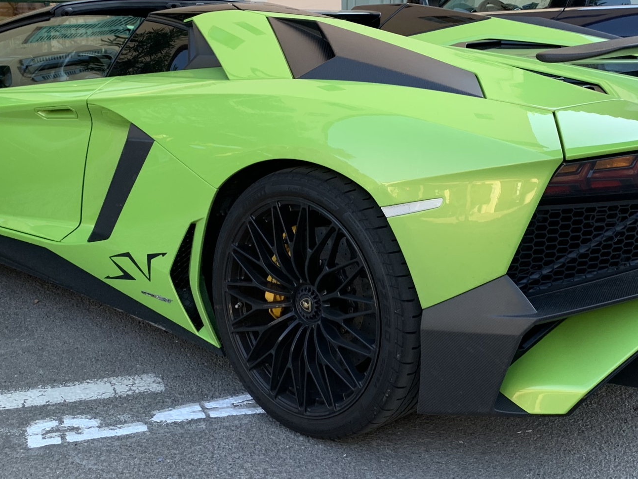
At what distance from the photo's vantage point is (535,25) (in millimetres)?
3635

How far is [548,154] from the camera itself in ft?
6.97

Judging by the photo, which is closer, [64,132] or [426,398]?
[426,398]

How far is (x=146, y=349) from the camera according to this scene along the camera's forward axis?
11.4 feet

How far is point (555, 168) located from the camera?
7.01 feet

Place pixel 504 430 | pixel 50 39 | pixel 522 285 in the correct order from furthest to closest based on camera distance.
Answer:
pixel 50 39
pixel 504 430
pixel 522 285

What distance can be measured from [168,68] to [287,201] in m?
0.93

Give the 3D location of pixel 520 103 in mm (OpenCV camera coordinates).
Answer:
(501, -337, 2326)

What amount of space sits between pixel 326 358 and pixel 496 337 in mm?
559

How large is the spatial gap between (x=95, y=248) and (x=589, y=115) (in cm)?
172

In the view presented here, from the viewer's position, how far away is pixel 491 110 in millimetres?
2297

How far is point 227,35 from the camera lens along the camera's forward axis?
2.98m

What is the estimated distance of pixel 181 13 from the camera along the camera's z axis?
331 centimetres

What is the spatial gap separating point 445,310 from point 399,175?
1.13 feet

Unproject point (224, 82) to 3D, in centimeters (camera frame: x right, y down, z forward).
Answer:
(-28, -47, 284)

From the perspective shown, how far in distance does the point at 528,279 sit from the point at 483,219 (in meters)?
0.20

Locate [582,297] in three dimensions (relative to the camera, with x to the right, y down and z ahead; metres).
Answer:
(0.63, 0.14, 2.24)

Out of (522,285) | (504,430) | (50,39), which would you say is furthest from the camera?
(50,39)

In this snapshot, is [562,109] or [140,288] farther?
[140,288]

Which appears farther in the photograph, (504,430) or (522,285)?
(504,430)

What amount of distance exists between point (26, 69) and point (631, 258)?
2524mm

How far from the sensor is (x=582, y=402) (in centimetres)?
224

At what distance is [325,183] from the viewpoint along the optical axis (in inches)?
96.7
